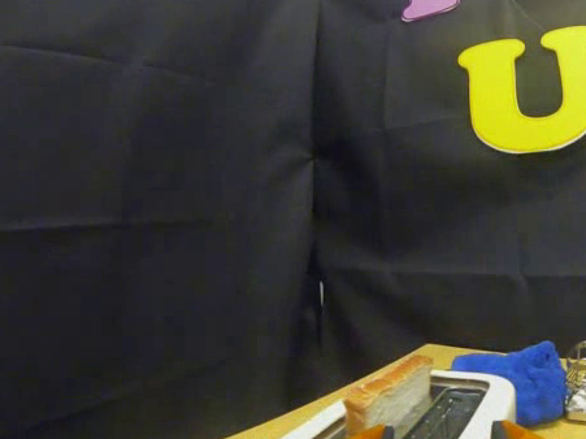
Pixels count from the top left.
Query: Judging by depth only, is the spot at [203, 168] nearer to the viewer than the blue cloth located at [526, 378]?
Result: no
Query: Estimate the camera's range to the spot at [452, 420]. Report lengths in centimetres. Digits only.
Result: 22.5
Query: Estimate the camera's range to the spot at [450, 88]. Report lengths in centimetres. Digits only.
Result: 85.9
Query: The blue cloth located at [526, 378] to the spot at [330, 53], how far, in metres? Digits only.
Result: 1.045
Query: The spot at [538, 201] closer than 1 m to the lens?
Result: yes
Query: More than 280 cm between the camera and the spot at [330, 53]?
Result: no
